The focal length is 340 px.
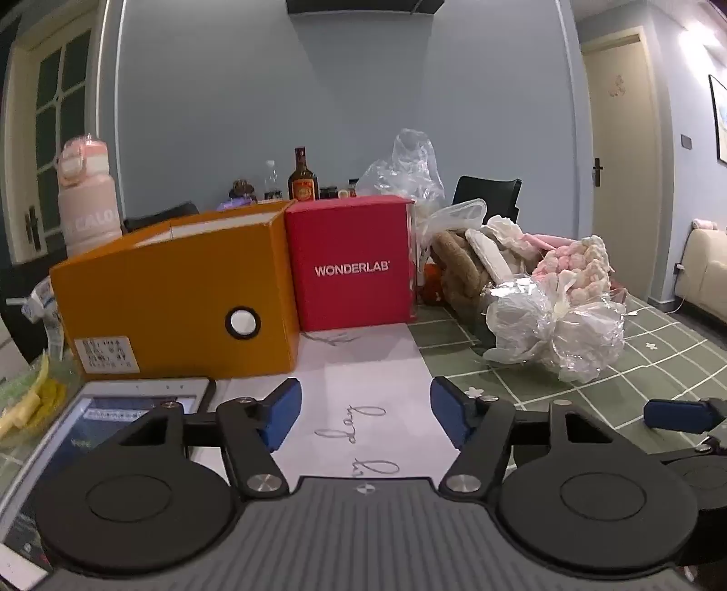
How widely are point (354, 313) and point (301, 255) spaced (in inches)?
2.88

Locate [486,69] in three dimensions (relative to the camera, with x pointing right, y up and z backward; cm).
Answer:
(49.6, 95.6, -108.9)

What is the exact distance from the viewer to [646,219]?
1.828 meters

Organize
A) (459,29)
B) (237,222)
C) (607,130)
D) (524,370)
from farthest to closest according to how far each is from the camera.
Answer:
(607,130), (459,29), (237,222), (524,370)

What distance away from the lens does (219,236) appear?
207 mm

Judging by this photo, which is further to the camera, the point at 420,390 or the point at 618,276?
the point at 618,276

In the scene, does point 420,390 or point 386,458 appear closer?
point 386,458

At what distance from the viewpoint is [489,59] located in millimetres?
1072

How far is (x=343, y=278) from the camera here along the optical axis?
30.6 centimetres

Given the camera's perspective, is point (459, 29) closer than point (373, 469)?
No

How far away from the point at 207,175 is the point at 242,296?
1.121 metres

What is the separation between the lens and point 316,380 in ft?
0.803

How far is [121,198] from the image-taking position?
3.508ft

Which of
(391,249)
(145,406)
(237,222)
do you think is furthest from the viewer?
(237,222)

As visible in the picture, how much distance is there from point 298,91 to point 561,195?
1.209 m

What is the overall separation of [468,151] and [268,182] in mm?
770

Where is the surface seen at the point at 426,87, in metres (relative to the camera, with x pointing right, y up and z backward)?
(0.234, 0.827, -1.101)

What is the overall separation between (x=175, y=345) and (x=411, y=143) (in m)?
1.090

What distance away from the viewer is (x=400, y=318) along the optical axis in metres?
0.327

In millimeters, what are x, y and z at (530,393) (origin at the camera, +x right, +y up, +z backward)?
(113, -61, -207)

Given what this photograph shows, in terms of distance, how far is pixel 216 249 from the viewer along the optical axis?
21.0 cm

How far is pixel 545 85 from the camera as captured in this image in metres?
1.129

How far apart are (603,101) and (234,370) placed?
3186 mm
